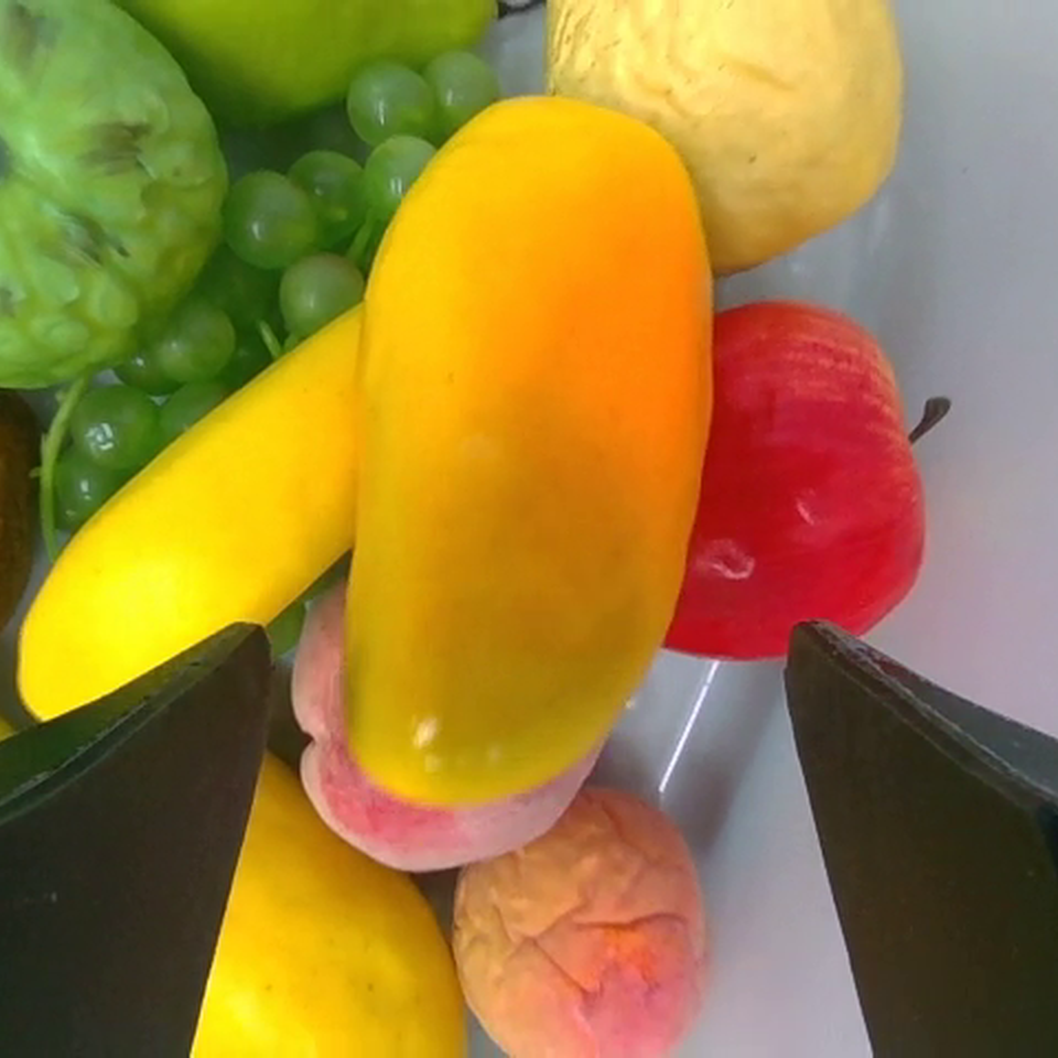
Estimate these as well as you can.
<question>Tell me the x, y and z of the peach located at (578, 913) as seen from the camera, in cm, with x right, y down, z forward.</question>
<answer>(0.9, 8.1, 20.2)</answer>
